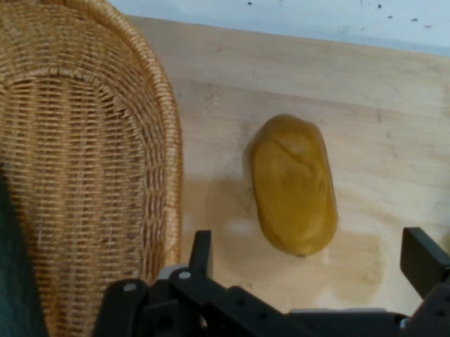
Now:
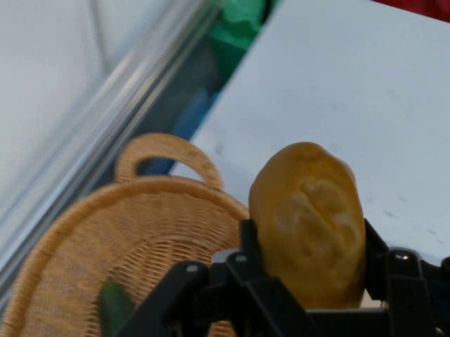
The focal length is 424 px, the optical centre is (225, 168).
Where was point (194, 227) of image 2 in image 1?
[61, 53]
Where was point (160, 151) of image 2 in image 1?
out of view
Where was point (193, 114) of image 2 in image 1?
out of view
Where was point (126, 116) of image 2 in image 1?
out of view
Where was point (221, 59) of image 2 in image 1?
out of view
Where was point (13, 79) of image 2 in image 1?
out of view
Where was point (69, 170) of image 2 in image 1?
out of view
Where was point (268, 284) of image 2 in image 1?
on the gripper
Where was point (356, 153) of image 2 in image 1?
out of view
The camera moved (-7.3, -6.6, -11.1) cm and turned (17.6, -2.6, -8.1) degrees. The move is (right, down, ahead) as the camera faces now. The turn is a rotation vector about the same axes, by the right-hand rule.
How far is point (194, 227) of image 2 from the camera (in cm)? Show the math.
In image 1: (61, 53)
Lens distortion: small
Without the rotation = (61, 53) rotated by (-17.6, 2.6, 8.1) degrees = (97, 167)
Parallax in x = 97 - 194 = -97 px
Pixels from centre = 97 - 225 = -128 px
Depth = (focal length * move right - pixels from centre * move ahead) / parallax = (424 * (-7.3) - (-128) * (-11.1)) / (-97) = (-3095.2 - 1420.8) / (-97) = -4516 / (-97) = 46.6 cm
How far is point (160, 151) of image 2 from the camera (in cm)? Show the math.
In image 1: out of view, so can't triangulate
Depth ≈ 40.6 cm
